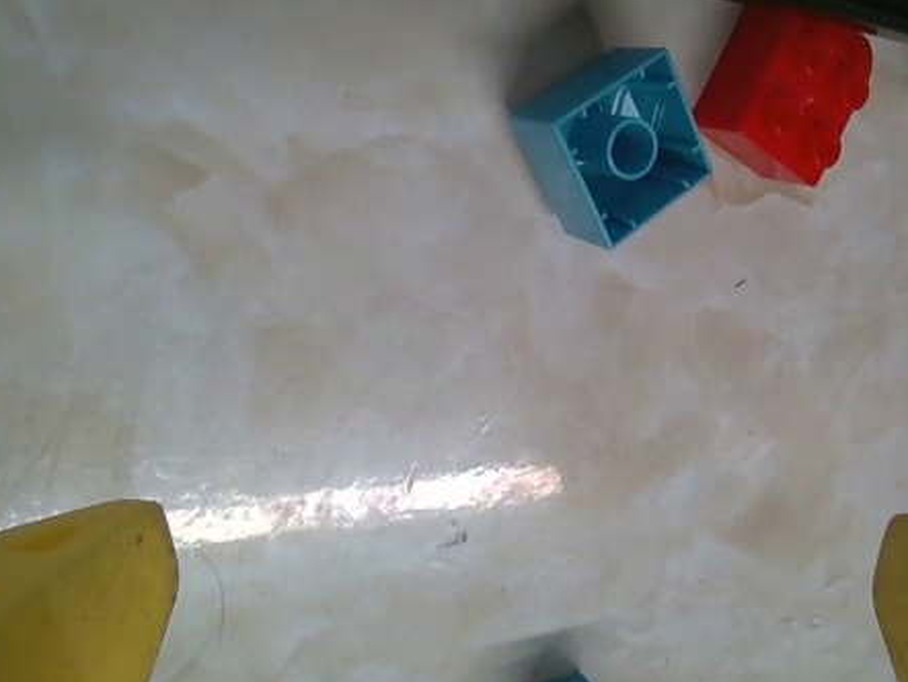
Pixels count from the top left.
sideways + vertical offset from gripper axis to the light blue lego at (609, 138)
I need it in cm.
Right: 1.7 centimetres / up: 1.9 centimetres
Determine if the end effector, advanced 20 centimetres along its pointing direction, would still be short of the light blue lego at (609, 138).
No
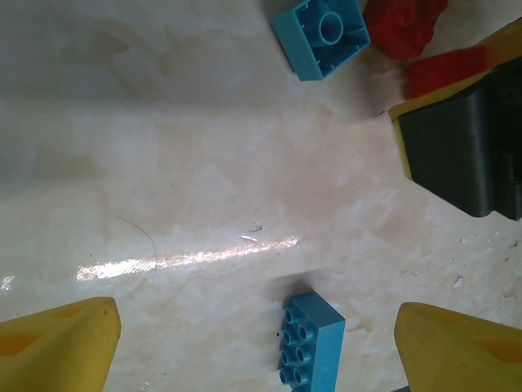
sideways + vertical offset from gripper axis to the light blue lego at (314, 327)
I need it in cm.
Right: 3.2 centimetres / down: 7.2 centimetres
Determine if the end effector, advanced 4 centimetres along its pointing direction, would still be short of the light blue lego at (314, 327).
Yes
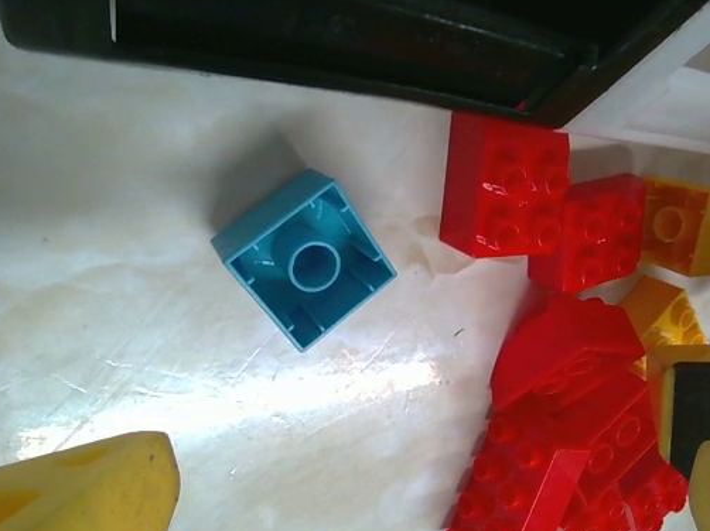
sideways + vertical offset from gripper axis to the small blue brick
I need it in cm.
Left: 3.3 centimetres / up: 1.4 centimetres
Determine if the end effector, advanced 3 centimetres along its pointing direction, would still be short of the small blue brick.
Yes
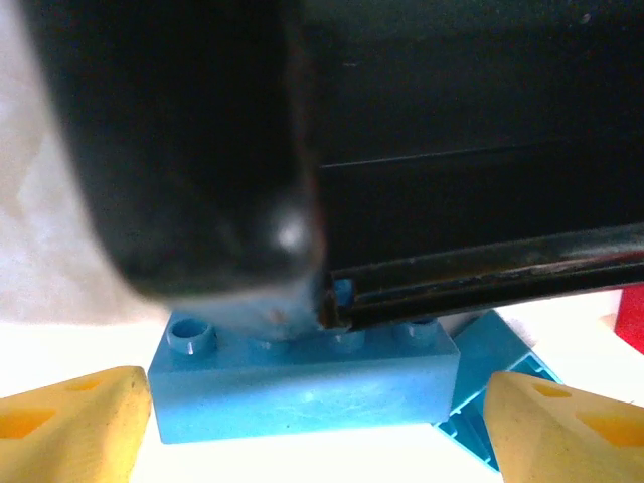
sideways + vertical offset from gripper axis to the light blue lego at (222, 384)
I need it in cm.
Left: 1.9 centimetres / up: 1.3 centimetres
